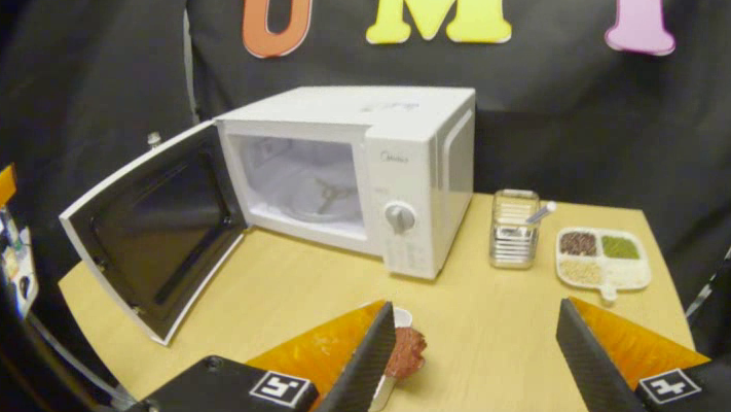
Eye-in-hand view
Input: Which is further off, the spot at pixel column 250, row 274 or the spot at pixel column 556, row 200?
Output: The spot at pixel column 556, row 200.
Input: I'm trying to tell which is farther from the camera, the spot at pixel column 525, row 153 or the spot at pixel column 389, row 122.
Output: The spot at pixel column 525, row 153.
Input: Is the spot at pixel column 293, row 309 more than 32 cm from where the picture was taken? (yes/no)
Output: Yes.
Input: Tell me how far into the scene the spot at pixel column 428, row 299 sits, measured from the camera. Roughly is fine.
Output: 46 cm.
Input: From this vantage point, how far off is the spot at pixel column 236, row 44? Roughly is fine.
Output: 89 cm.
